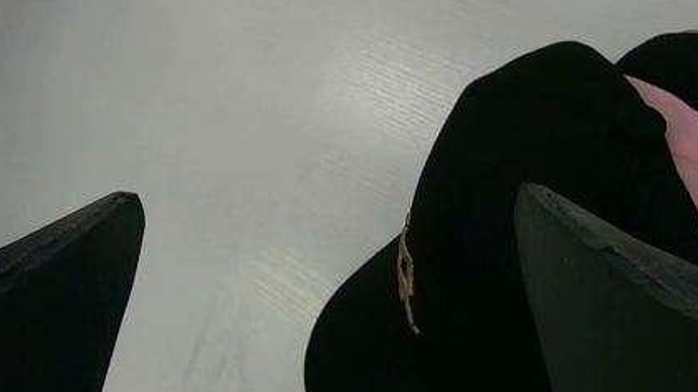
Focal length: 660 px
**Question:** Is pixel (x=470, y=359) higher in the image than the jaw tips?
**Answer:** No.

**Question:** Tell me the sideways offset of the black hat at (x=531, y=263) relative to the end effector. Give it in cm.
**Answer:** 4.3 cm to the right.

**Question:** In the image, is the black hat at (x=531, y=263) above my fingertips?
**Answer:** No.

